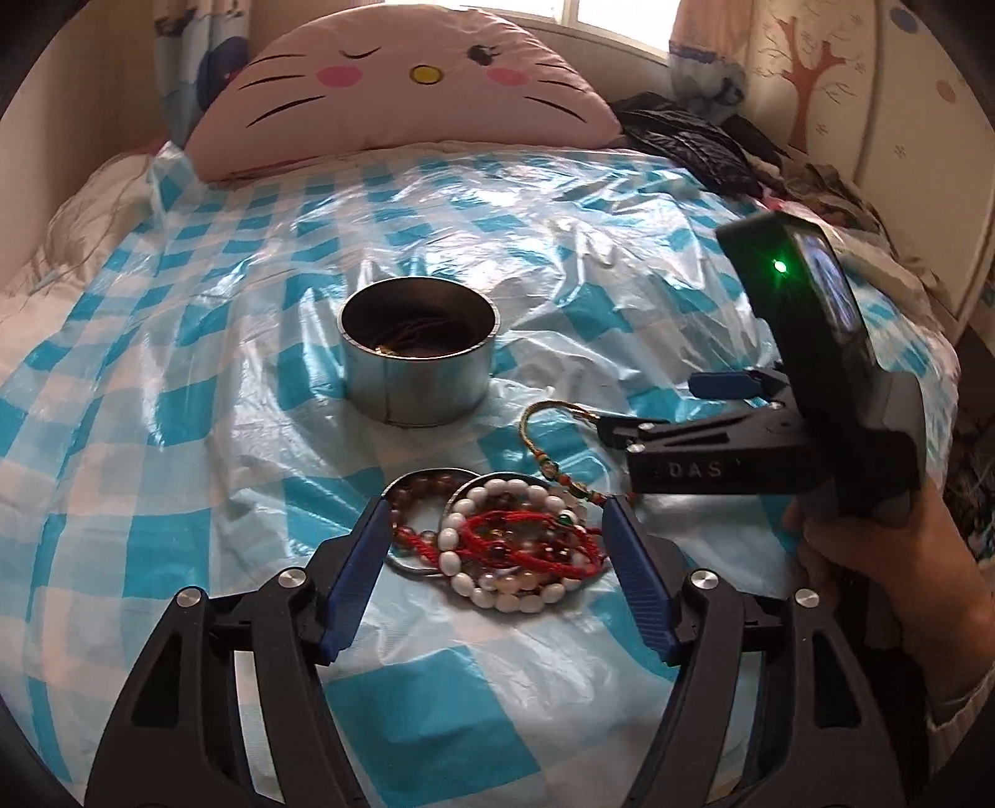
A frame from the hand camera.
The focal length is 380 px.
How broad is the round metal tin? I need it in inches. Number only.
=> 3
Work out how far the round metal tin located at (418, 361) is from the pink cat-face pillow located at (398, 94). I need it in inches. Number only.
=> 32
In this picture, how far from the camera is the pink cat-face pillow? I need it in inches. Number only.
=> 25
